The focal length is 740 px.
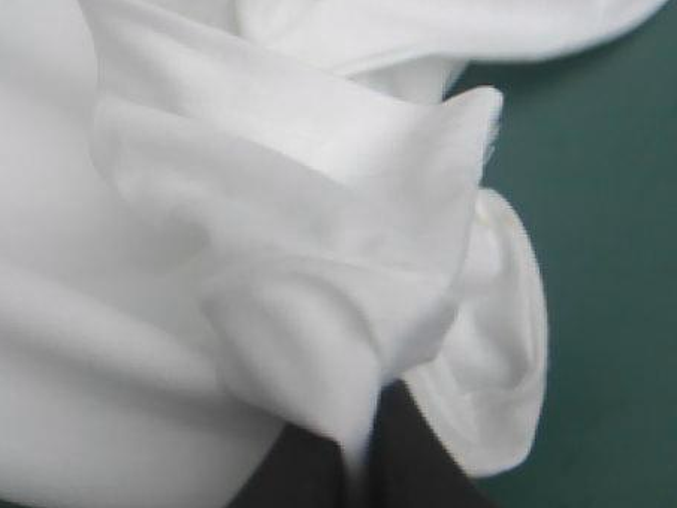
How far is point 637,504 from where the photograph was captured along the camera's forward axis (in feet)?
0.709

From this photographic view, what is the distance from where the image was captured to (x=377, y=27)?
0.223 meters

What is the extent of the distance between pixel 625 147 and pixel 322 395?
0.149 metres

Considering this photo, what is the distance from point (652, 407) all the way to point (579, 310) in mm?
34

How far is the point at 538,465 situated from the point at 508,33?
129 mm

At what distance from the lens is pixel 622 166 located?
8.53 inches

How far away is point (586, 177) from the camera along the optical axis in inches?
8.62

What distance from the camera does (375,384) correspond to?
0.363ft

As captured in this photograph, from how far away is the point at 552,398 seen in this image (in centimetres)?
21.9

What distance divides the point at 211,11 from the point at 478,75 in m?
0.086

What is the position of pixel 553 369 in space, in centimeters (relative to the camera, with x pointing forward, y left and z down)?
(21.9, -6.4, 3.4)

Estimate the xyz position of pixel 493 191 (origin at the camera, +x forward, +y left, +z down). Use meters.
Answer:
(0.218, -0.046, -0.018)

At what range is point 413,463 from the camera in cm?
9.1

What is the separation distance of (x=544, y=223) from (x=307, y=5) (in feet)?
0.320

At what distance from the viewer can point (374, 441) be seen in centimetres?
9.9

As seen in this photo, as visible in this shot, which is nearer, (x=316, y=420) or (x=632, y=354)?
(x=316, y=420)

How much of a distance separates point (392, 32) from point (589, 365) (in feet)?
0.379

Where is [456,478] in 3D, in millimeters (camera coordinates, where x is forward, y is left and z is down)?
(88, -14, 27)

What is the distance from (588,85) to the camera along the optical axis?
0.219 metres

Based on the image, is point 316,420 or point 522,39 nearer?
point 316,420

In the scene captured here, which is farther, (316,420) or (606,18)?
(606,18)
